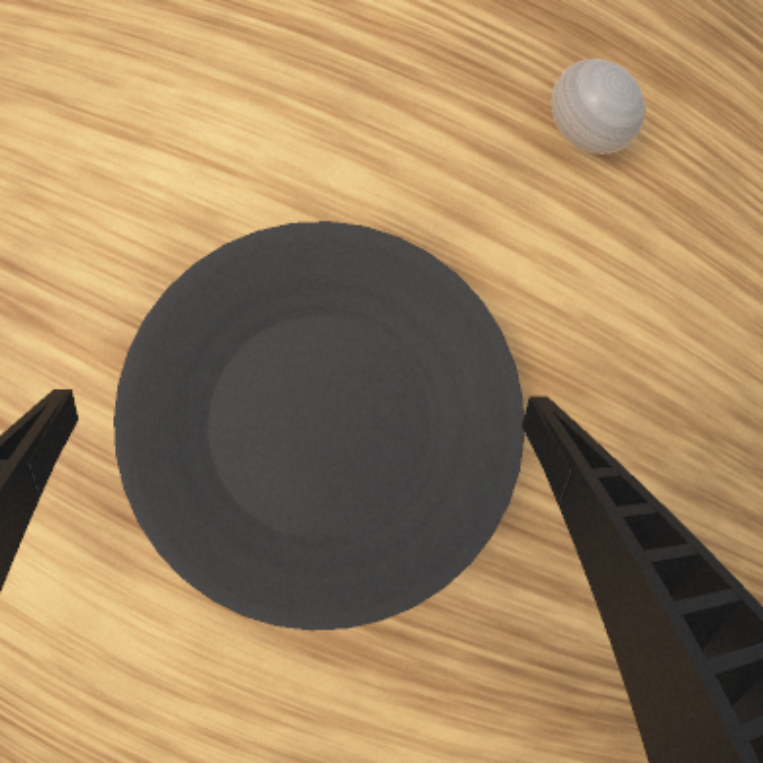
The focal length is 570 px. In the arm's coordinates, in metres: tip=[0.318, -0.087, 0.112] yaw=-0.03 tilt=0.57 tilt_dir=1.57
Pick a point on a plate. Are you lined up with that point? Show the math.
Plate: at (319, 425)
Where the gripper would land: (305, 401)
Offset right in the image ≈ 0.006 m
Offset up in the image ≈ -0.009 m
Image right, in the arm's axes = (cos(yaw), sin(yaw)) = (cos(-0.03), sin(-0.03)) = (1.000, -0.030)
Image up, in the arm's axes = (-sin(yaw), cos(yaw)) = (0.030, 1.000)
Move = offset right × image right + offset up × image up = 0.006 × (1.000, -0.030) + (-0.009) × (0.030, 1.000) = (0.006, -0.009) m
Target = tip + move = (0.318, -0.087) + (0.006, -0.009) = (0.324, -0.096) m
Distance to move = √(0.006² + (-0.009)²) = 0.011 m
Lined up (within 0.02 m)? 0.011 < 0.02, so yes
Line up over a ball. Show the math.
Ball: at (597, 106)
Where the gripper would land: (305, 401)
Offset right in the image ≈ 0.116 m
Offset up in the image ≈ 0.118 m
Image right, in the arm's axes = (cos(yaw), sin(yaw)) = (cos(-0.03), sin(-0.03)) = (1.000, -0.030)
Image up, in the arm's axes = (-sin(yaw), cos(yaw)) = (0.030, 1.000)
Move = offset right × image right + offset up × image up = 0.116 × (1.000, -0.030) + 0.118 × (0.030, 1.000) = (0.120, 0.115) m
Target = tip + move = (0.318, -0.087) + (0.120, 0.115) = (0.438, 0.028) m
Distance to move = √(0.120² + 0.115²) = 0.166 m
Lined up already (within 0.02 m)? 0.166 ≥ 0.02, so no
